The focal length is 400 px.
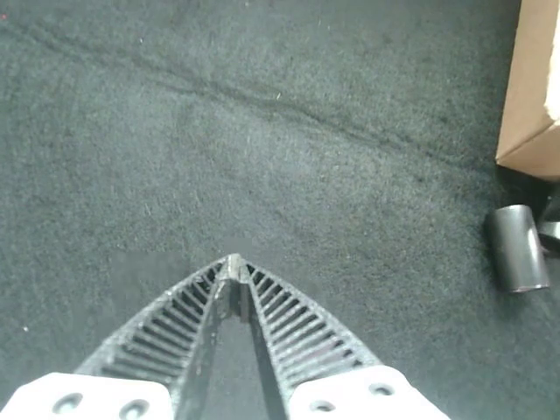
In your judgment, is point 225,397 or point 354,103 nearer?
point 225,397

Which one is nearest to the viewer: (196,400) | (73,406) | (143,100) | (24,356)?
(73,406)

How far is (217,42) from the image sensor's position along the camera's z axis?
19.1 centimetres

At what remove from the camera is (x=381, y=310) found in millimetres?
157

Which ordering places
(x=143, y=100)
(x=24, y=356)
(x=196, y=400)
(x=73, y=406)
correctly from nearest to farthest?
1. (x=73, y=406)
2. (x=196, y=400)
3. (x=24, y=356)
4. (x=143, y=100)

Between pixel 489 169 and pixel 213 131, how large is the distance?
127mm

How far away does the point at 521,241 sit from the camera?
158 millimetres

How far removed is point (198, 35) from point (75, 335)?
141 millimetres

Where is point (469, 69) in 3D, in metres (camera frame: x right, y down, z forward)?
(0.100, -0.068, 0.202)

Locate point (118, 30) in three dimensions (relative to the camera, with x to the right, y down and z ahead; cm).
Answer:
(-7.2, -8.2, 18.7)

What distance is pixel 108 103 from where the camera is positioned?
0.571 feet

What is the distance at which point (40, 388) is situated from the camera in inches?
2.71

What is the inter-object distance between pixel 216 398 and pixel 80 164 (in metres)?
0.106

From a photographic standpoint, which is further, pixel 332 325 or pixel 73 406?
pixel 332 325

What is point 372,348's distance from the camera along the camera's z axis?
152 millimetres

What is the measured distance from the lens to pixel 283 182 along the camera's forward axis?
0.559 feet

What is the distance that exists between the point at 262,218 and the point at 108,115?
0.264 ft

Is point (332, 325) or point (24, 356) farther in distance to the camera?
point (24, 356)

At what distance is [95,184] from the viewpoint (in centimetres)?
16.2

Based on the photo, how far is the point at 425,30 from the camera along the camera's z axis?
8.16 inches

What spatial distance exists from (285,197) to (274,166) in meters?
0.015

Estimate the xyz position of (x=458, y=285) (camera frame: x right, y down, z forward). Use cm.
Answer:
(7.6, 3.3, 16.3)

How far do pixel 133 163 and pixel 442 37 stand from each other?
16.7cm
